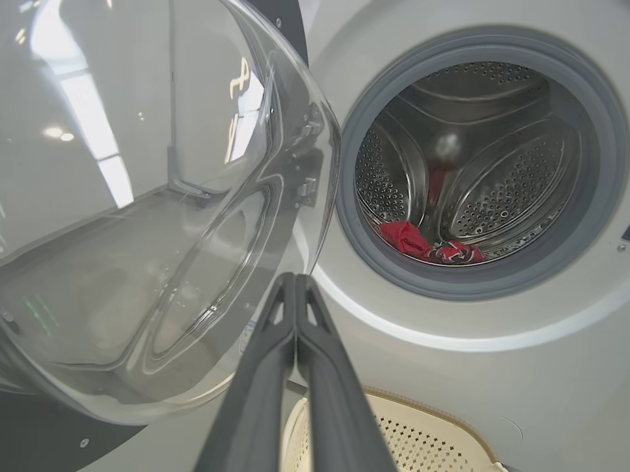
estimated depth of the clothes at pixel column 407, row 238 (cm): 51.9
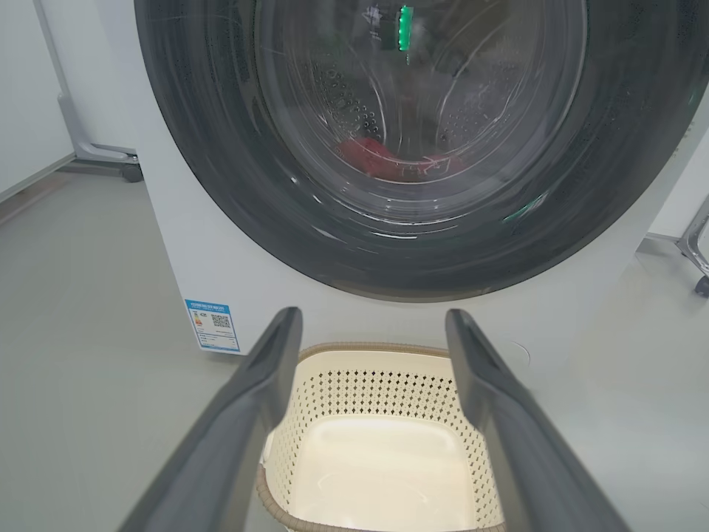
estimated depth of the point at column 600, row 133 (cm): 28.8
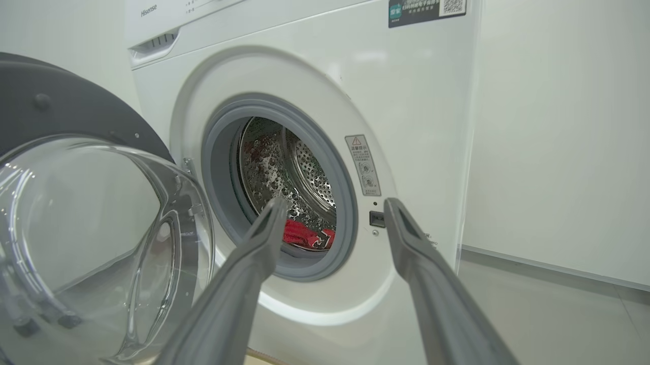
estimated depth of the warning sticker at pixel column 363, row 165 (cm): 29.5
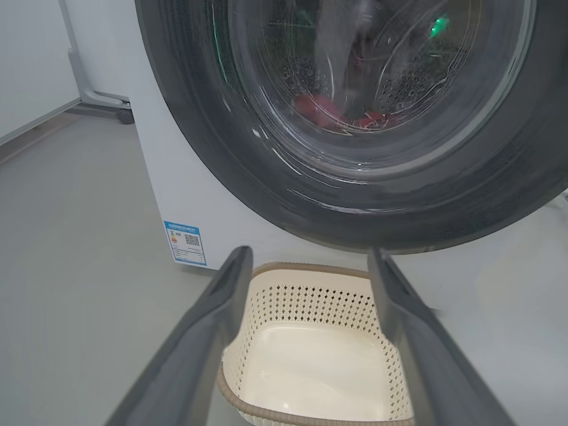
estimated depth of the blue label sticker at pixel column 186, row 243 (cm): 55.0
